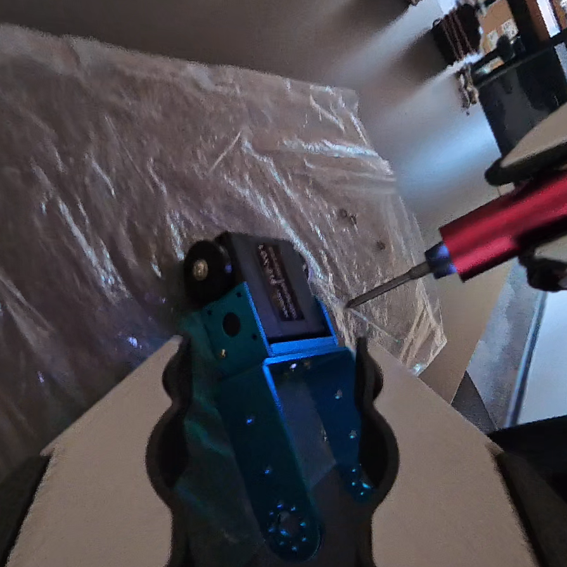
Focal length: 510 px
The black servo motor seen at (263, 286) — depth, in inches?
6.5 inches
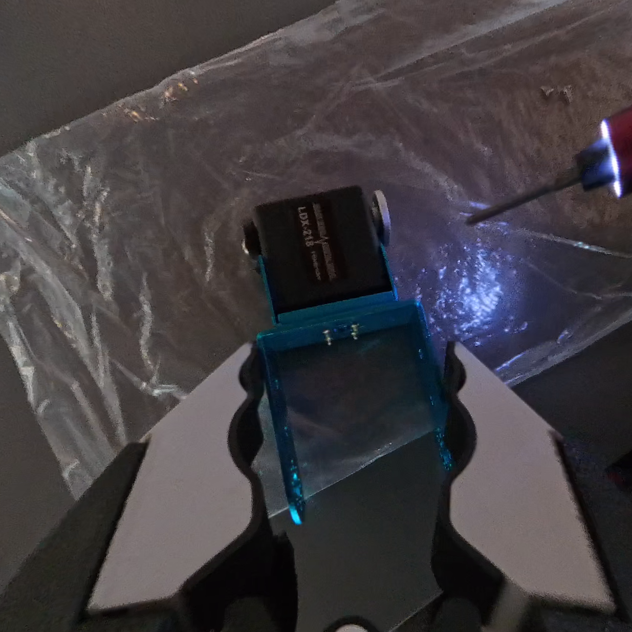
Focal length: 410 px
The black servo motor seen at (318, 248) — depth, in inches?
5.8 inches
